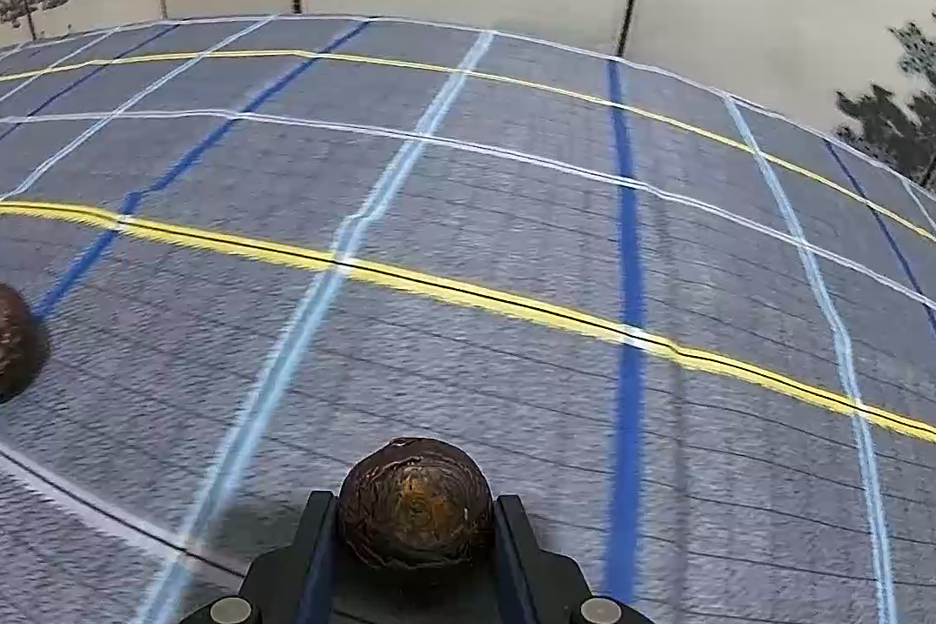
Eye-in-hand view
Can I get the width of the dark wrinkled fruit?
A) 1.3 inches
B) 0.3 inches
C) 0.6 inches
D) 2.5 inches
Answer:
A) 1.3 inches
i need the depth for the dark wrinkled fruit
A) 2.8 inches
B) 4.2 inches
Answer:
B) 4.2 inches
